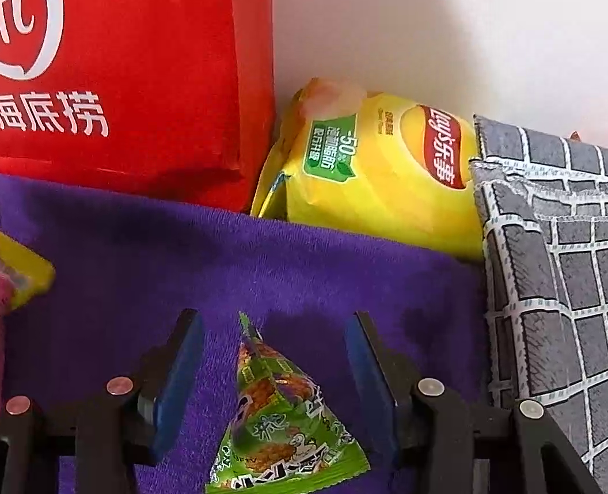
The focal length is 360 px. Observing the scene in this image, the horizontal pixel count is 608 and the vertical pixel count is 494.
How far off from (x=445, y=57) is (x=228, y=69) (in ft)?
0.606

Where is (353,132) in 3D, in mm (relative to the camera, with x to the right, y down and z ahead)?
(30, -66, 197)

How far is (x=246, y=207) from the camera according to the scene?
19.1cm

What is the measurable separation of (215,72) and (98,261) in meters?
0.135

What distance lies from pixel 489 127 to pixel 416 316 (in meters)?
0.131

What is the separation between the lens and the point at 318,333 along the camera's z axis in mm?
178

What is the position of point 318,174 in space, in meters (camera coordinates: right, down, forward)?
(0.008, -0.039, 0.186)

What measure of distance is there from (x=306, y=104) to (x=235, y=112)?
91 millimetres

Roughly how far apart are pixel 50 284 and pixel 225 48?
171mm

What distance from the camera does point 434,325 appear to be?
6.43 inches

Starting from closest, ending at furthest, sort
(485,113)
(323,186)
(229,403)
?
1. (229,403)
2. (323,186)
3. (485,113)

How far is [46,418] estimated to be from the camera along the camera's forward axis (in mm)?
62

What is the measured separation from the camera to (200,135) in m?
0.144

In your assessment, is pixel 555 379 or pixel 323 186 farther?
pixel 323 186

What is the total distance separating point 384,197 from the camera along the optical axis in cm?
18.8

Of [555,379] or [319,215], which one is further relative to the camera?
[319,215]

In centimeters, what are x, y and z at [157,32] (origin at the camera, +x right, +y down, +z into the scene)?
(-5.1, -7.6, 10.2)

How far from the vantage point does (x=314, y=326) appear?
18.0 cm

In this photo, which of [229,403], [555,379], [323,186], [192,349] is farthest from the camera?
[323,186]

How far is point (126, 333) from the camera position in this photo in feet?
0.556

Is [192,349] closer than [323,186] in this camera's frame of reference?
Yes

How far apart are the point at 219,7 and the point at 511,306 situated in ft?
0.544

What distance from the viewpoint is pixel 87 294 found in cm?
17.6
